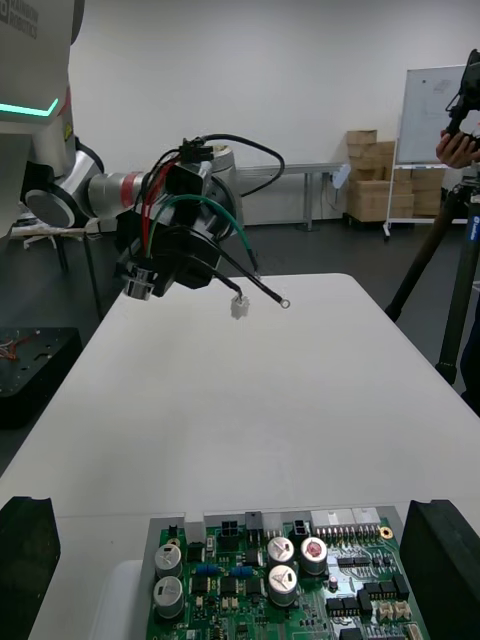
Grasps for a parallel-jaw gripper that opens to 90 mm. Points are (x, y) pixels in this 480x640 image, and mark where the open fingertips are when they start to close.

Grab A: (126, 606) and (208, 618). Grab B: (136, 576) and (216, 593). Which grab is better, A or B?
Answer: A

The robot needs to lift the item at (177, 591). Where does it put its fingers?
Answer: [[144, 605], [193, 597]]

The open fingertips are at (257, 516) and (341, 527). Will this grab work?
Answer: No

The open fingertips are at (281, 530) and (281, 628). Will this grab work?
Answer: Yes

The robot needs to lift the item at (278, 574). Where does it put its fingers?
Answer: [[249, 565], [343, 582]]

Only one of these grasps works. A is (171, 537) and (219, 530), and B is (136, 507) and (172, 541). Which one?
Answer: A

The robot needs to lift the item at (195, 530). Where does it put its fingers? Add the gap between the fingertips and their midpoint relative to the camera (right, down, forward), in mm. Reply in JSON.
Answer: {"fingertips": [[177, 514], [215, 552]], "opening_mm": 43, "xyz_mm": [-28, 155, 285]}

